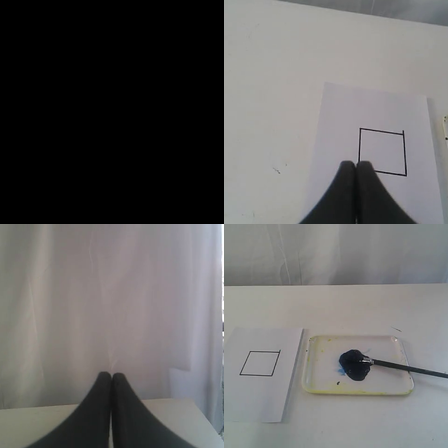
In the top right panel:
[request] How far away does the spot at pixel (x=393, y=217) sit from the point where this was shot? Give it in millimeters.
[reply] about 75 millimeters
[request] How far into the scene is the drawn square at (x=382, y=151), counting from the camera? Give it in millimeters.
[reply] about 472 millimeters
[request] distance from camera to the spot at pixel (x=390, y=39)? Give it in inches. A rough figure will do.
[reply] about 26 inches
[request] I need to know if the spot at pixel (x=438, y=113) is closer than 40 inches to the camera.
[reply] yes
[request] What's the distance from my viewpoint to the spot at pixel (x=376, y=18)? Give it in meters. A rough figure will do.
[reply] about 0.71 meters
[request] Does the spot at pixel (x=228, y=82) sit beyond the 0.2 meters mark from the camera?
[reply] yes
